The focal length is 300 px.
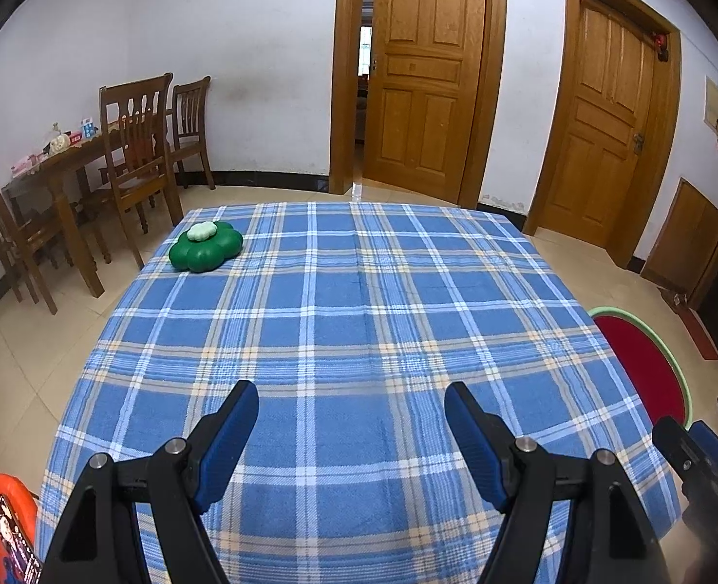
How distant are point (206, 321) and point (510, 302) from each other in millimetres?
317

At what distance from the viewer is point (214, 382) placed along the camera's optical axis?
8.26 inches

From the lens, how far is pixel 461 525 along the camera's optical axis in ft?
0.441

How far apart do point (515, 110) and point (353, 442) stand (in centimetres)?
185.8

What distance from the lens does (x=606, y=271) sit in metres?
1.544

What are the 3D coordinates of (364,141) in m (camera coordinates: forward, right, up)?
(2.269, 0.045, 1.251)

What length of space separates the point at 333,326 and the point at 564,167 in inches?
85.06

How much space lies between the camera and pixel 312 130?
174.4cm

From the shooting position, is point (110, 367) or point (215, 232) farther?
point (215, 232)

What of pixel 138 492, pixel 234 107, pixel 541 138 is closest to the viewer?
pixel 138 492

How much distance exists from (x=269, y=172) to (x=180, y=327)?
6.633ft

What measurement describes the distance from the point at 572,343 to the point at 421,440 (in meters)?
0.204

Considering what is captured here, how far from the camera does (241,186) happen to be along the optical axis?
2.099 meters

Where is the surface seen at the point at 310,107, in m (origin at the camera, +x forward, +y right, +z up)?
(1.639, -0.303, 1.180)

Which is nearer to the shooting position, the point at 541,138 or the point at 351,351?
the point at 351,351

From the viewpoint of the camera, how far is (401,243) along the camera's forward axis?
387 mm

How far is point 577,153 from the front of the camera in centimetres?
149.4

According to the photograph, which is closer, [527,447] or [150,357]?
[527,447]

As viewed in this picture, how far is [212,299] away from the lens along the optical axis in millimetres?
284

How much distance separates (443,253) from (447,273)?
0.045 m

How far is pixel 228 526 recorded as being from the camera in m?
0.127

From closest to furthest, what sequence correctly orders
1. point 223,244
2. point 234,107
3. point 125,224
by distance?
point 223,244
point 125,224
point 234,107

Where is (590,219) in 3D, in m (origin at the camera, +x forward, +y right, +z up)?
(1.738, 1.757, 0.577)
